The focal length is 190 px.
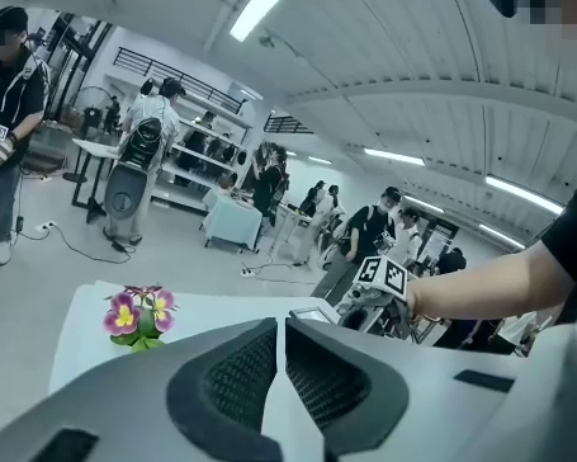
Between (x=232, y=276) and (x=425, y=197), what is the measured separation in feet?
15.641

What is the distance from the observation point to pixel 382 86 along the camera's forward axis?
1925mm

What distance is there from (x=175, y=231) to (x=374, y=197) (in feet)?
13.567

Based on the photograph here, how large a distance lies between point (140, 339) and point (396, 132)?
3.969 m

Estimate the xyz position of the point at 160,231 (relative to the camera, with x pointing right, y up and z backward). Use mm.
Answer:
(-1593, -20, -2108)

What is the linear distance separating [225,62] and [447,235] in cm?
615.7

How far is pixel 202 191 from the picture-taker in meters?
3.765

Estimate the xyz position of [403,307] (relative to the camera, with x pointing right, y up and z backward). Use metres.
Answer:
(0.210, -0.140, -0.311)

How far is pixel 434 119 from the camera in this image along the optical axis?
6.774ft

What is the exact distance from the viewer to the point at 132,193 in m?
1.370

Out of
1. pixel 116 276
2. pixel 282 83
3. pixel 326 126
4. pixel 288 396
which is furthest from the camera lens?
pixel 326 126

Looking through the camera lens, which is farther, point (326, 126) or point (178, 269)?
point (326, 126)

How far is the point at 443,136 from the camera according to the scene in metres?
2.276

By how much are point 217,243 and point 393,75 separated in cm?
317.5

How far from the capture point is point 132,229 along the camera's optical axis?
5.262 ft

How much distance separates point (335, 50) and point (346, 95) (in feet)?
2.387

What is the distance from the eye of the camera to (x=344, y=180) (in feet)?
15.325

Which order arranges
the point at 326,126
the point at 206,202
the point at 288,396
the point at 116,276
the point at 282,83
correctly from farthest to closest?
the point at 326,126 → the point at 282,83 → the point at 206,202 → the point at 116,276 → the point at 288,396

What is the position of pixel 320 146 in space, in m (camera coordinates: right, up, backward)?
(0.850, 2.213, -4.753)

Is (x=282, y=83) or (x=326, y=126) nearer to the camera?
(x=282, y=83)

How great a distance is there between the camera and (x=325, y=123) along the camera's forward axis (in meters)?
4.067

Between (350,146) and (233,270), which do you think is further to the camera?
(350,146)

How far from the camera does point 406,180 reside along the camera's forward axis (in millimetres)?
4363
